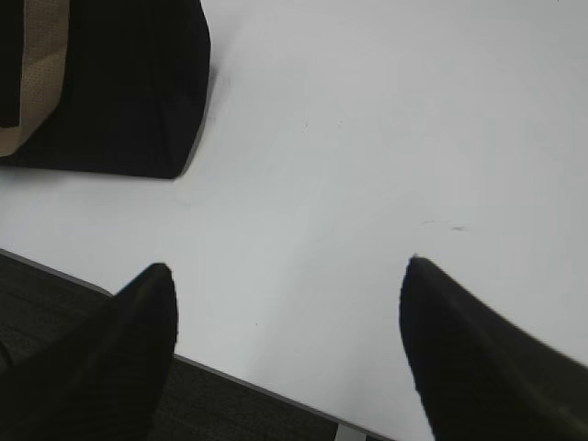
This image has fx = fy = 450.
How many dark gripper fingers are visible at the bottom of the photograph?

Two fingers

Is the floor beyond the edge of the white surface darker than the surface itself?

Yes, the floor is darker than the white surface.

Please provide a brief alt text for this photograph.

A white surface is seen from above, with a black and tan object near one corner and dark gripper fingers in the foreground.

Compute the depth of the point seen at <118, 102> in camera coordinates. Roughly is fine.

~32 cm

